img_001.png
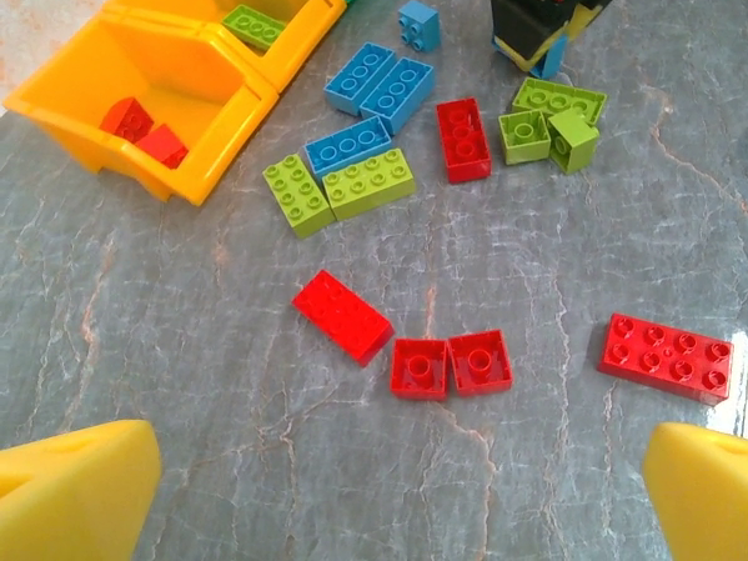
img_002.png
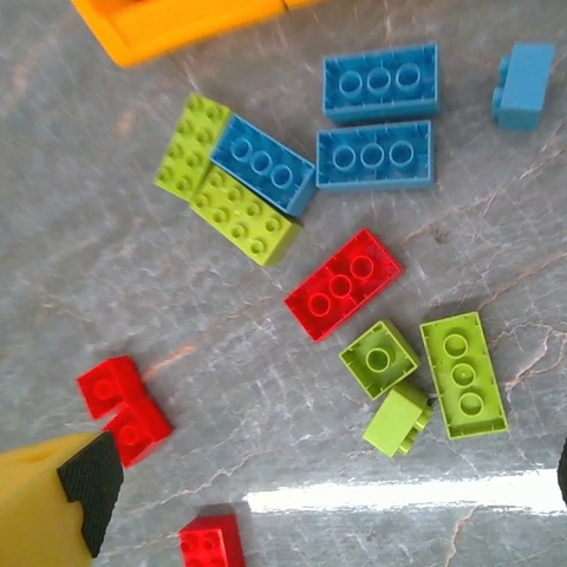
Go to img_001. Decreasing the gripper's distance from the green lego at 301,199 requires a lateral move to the left.
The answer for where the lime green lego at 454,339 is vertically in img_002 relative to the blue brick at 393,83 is down.
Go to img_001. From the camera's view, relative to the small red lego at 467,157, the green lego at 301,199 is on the left.
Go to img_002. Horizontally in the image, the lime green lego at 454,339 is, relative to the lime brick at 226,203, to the right.
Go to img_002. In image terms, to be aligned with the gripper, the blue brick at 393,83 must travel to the left.
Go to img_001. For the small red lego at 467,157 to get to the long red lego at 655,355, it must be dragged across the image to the right.
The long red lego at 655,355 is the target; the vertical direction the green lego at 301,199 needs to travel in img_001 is down.
